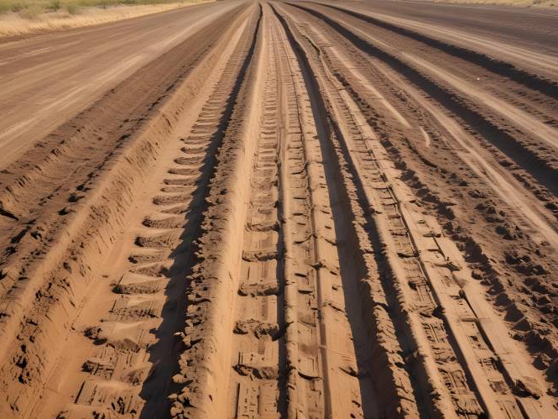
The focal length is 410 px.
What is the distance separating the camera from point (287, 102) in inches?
403

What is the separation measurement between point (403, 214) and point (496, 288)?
1.56 metres

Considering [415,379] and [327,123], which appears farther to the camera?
[327,123]

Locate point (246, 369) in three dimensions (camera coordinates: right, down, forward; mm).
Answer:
(-282, 1382, 3524)

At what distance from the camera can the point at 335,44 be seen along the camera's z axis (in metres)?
17.2

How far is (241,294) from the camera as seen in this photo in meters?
4.34

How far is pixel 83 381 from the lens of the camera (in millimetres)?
3438

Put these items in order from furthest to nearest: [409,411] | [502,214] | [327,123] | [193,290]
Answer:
[327,123]
[502,214]
[193,290]
[409,411]

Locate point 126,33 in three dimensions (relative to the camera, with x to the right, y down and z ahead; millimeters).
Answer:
(-8107, -9356, 21731)

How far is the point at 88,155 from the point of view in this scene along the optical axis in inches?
283

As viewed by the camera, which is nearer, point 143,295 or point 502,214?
point 143,295

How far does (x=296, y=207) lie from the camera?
5.74 meters

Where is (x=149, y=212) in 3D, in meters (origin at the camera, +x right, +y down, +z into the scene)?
(-1.85, 0.05, 5.87)

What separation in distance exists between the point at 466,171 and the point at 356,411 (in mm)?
4750

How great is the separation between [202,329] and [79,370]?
1095 mm

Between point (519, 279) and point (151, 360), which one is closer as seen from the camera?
point (151, 360)

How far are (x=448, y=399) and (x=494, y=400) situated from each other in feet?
1.22

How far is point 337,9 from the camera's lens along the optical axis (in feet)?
107

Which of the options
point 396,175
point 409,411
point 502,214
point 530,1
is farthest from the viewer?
point 530,1

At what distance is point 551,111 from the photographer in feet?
28.9

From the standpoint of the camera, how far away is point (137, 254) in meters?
5.00

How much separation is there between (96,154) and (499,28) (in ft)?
65.1

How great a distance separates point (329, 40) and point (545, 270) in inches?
621
